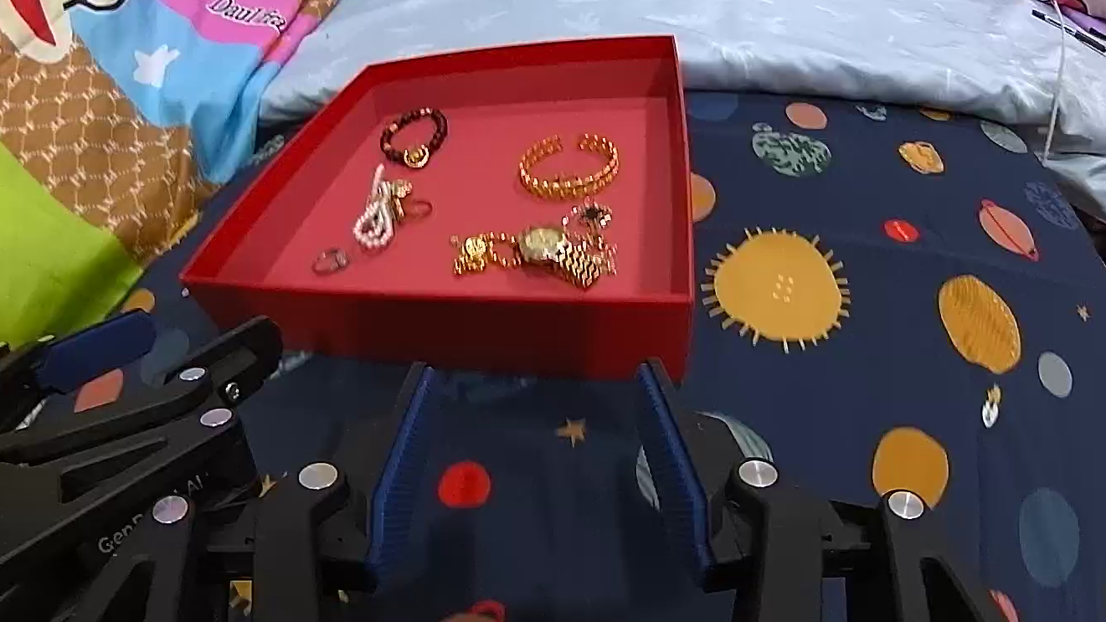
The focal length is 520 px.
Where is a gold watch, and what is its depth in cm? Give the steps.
Position in the image: (542, 246)
Opposite edges: (517, 234), (601, 272)
Span in pixels = sqrt((601 - 517)^2 + (272 - 234)^2) = 92 px
Actual span ≈ 4.3 cm
Distance = focal length * actual span / span in pixels = 520 * 4.3 / 92 = 24.3 cm
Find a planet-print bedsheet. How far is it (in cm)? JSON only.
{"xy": [910, 314], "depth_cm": 18.9}
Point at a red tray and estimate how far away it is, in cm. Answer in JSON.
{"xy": [398, 303], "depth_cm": 18.6}
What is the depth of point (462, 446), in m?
0.187
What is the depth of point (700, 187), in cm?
27.6
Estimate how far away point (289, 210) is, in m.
0.303
